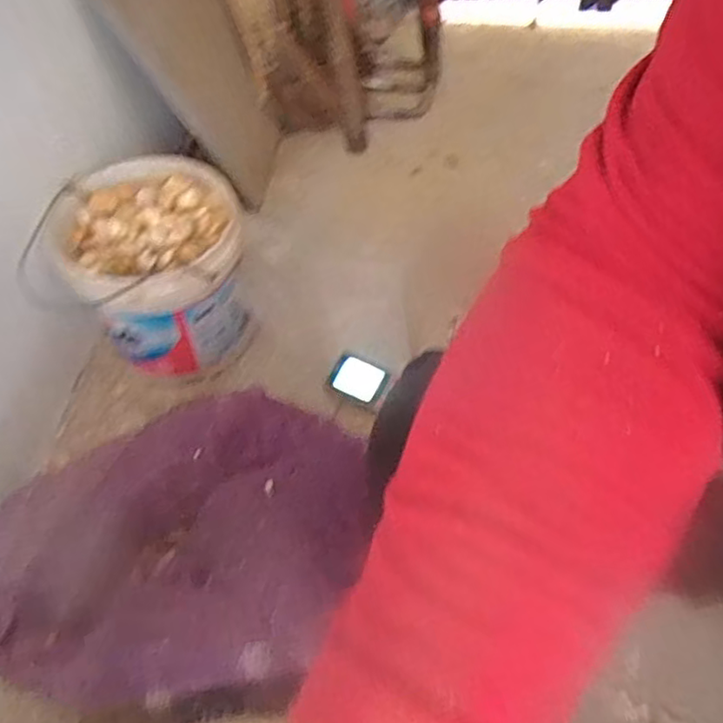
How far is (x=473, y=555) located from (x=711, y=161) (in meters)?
0.127

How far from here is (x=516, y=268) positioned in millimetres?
230

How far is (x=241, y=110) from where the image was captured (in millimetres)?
1060

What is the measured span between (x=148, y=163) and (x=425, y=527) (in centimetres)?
70.8

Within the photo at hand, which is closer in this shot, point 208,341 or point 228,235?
point 228,235

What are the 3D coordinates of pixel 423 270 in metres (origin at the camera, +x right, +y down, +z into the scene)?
(0.086, -0.126, 0.913)

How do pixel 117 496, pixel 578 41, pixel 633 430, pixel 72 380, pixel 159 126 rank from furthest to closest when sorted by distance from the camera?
pixel 578 41, pixel 159 126, pixel 72 380, pixel 117 496, pixel 633 430

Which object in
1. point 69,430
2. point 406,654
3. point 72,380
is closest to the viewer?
point 406,654

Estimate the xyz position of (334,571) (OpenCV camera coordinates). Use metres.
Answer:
(-0.021, 0.163, 0.509)

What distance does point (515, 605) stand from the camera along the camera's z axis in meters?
0.175

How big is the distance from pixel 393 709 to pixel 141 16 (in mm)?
933

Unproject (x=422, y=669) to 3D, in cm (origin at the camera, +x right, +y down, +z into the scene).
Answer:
(1.5, 7.8, 16.6)

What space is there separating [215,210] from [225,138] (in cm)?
36.8

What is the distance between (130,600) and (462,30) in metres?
1.214

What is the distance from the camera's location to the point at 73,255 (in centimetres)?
72.2

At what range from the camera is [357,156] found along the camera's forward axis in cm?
107.1

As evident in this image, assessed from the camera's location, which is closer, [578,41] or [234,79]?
[234,79]

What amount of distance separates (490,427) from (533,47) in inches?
48.92

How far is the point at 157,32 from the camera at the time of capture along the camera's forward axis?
89.3 centimetres

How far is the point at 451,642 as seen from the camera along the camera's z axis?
0.170 metres

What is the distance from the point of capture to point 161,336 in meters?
0.754

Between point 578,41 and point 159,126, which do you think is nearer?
point 159,126

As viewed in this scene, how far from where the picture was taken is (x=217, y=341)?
0.803 m
